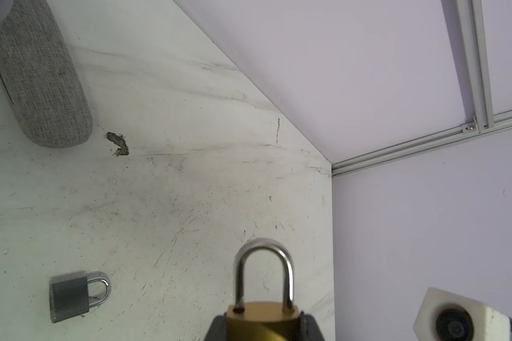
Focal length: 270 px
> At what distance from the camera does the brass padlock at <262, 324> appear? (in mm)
About 84 mm.
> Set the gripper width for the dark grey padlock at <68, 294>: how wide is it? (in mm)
About 33 mm.
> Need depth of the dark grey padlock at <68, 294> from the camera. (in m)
Close to 0.250 m.
